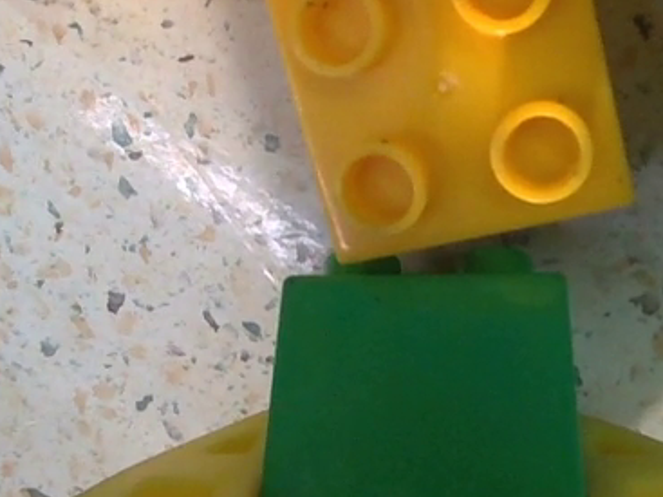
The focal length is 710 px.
Does the green brick located at [427, 421] lie farther from the camera than the spot at pixel [268, 279]? Yes or no?
Answer: No.
Identify whichever of the spot at pixel [118, 118] and the yellow brick located at [452, 96] lies farther from the camera.
Answer: The spot at pixel [118, 118].
How far is the spot at pixel [362, 131] from me, looking through this camera?
Answer: About 7.1 cm.
